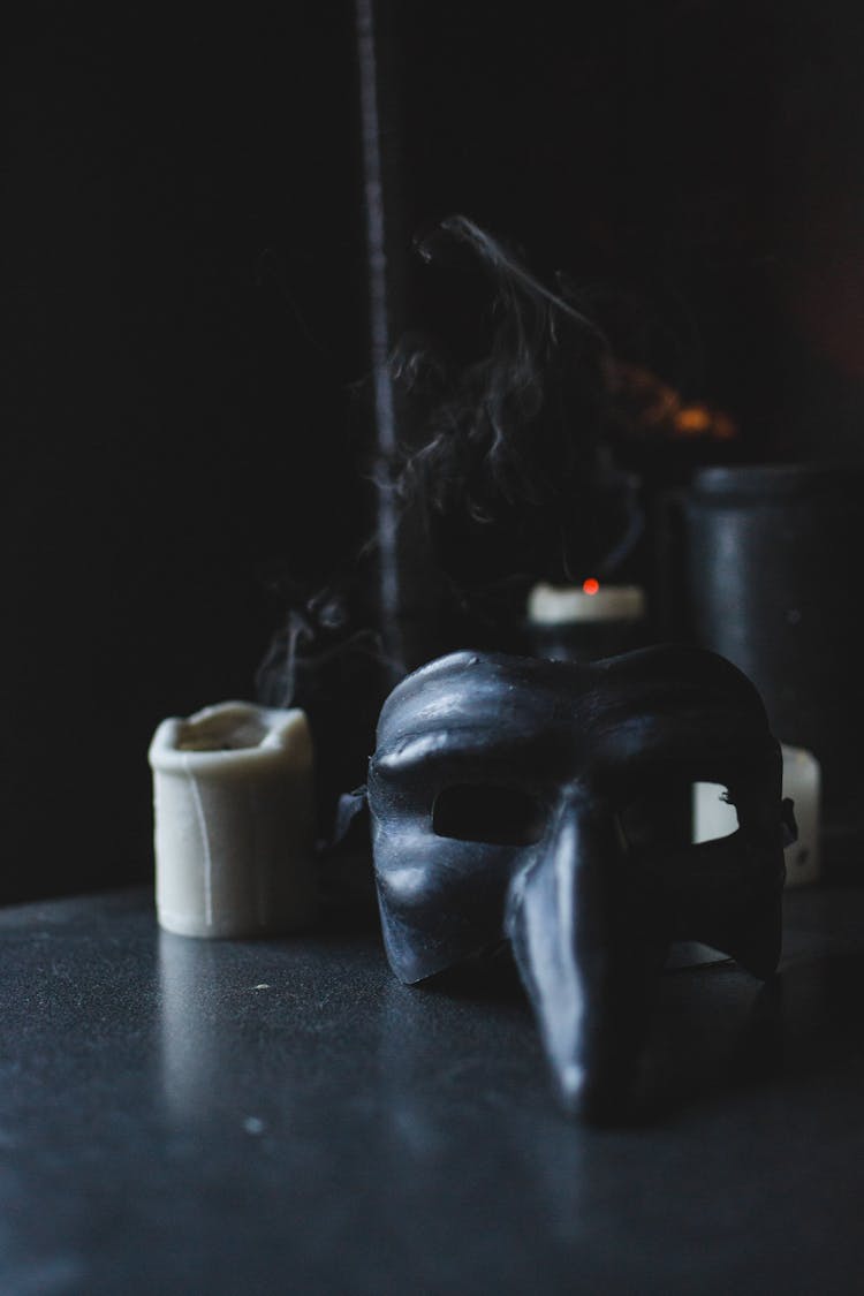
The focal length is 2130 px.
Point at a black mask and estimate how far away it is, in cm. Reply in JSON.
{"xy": [575, 836], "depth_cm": 84.3}
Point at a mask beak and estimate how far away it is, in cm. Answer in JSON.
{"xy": [584, 957], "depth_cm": 81.0}
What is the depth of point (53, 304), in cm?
108.5
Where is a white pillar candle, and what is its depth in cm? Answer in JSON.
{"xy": [235, 821], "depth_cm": 97.2}
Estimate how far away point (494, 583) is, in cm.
126.0
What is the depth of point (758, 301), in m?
1.327
